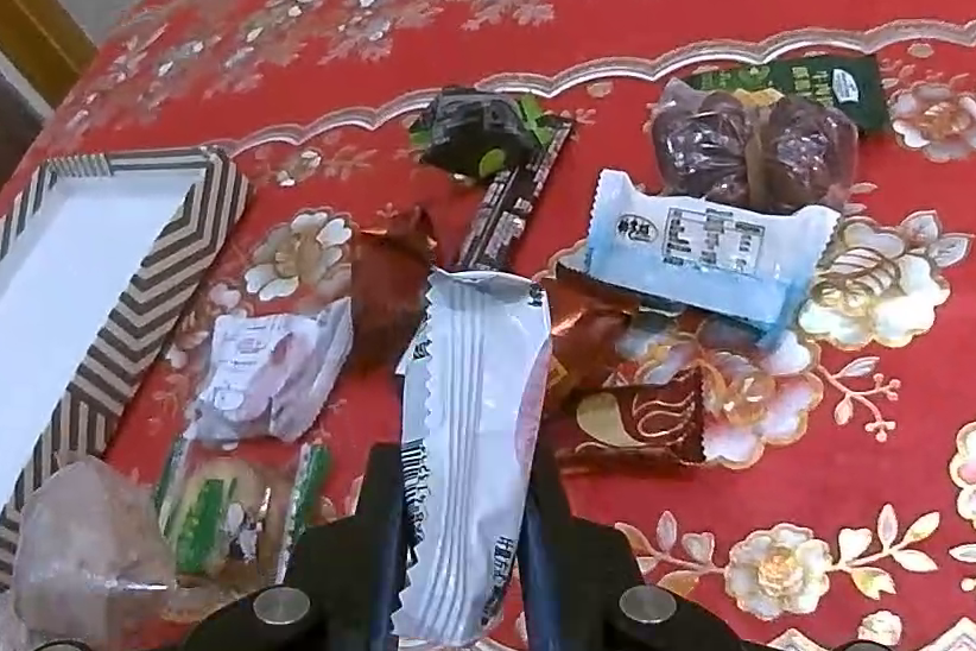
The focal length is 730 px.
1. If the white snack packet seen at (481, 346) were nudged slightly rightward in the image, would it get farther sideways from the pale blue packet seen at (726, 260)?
No
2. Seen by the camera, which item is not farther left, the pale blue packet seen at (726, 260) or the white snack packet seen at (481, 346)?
The pale blue packet
